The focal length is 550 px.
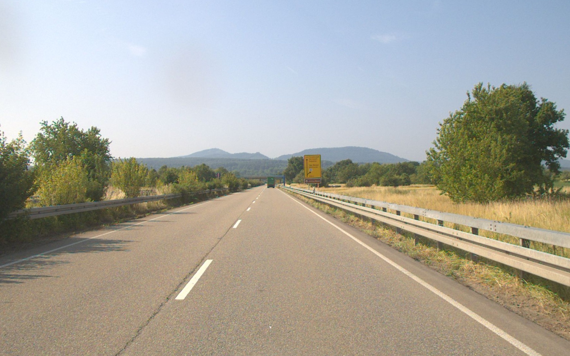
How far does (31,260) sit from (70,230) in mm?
7690

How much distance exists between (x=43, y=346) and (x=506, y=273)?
21.7ft

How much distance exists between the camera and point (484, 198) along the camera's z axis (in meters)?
36.5

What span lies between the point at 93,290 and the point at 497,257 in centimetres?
602

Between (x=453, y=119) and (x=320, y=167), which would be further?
(x=320, y=167)

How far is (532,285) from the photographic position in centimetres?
781

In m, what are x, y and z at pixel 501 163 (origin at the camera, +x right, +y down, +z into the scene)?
(16.31, -1.07, 41.50)

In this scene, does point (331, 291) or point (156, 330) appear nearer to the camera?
point (156, 330)

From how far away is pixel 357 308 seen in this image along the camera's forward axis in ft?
22.5

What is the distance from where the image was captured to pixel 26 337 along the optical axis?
548 centimetres

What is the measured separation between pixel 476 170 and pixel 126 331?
115 ft

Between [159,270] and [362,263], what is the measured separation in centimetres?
387

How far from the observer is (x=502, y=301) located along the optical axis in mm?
7607

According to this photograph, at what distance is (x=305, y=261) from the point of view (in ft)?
35.7

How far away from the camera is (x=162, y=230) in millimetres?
17523

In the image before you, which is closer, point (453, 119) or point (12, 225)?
point (12, 225)

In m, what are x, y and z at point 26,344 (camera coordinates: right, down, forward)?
(-2.45, 1.51, 5.19)

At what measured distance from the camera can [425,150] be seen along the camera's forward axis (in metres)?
40.3

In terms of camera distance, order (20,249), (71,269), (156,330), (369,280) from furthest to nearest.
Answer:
(20,249) → (71,269) → (369,280) → (156,330)

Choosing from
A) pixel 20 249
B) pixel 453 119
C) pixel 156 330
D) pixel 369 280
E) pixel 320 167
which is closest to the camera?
pixel 156 330

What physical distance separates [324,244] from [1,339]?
9.24 meters

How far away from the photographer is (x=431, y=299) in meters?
7.29

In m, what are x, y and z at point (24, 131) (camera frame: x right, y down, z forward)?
(-7.11, -1.21, 14.96)
